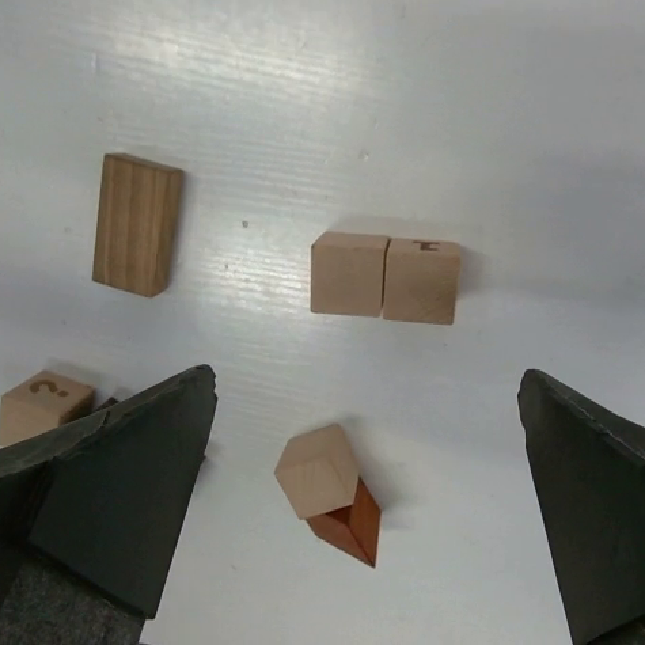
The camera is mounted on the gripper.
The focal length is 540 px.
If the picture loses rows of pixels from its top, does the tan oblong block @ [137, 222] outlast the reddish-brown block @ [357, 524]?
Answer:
No
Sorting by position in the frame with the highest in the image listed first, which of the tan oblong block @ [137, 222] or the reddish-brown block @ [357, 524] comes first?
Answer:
The tan oblong block
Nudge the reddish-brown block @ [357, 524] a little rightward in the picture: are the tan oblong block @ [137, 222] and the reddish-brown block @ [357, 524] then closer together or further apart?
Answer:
Further apart
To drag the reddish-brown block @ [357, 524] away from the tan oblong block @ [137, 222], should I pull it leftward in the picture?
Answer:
No
